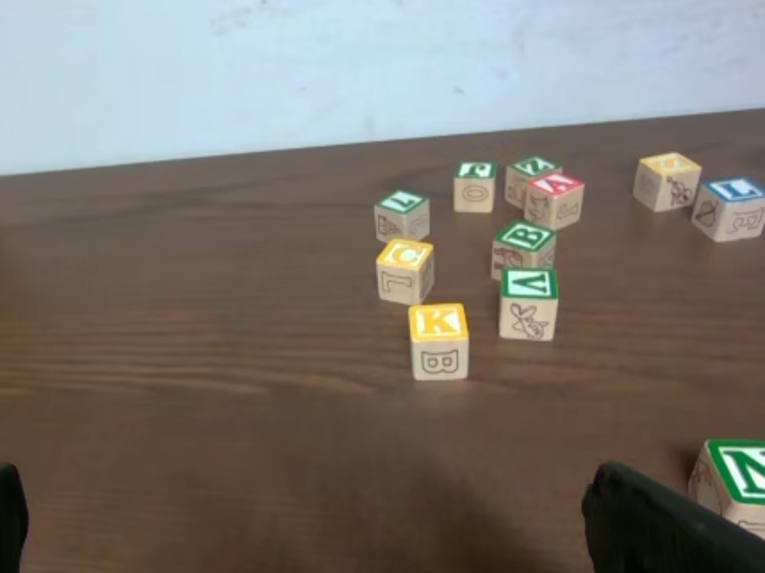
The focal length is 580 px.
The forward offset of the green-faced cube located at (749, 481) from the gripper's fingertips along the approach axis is 0.094 metres.
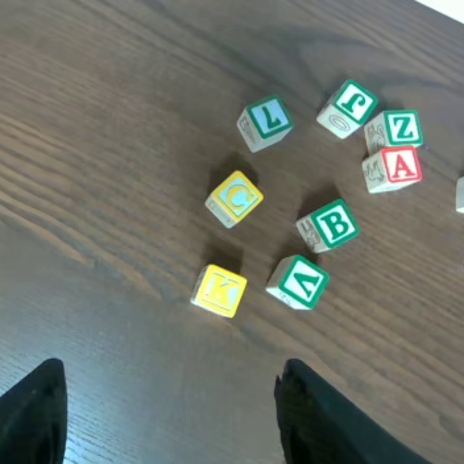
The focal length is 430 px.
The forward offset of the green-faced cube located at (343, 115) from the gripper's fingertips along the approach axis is 0.278 metres.
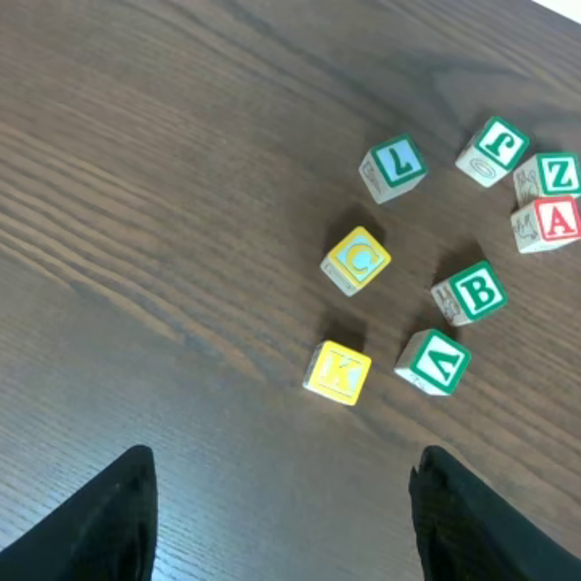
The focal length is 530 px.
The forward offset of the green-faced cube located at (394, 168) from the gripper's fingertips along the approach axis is 0.264 metres.
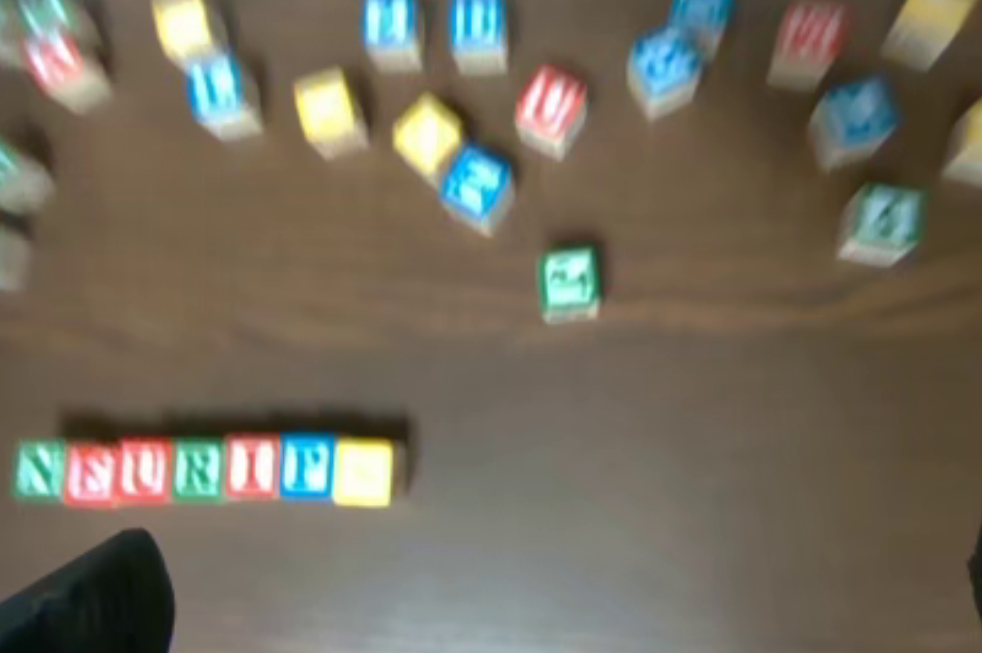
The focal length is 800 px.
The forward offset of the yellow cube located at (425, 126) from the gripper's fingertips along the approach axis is 0.371 metres.
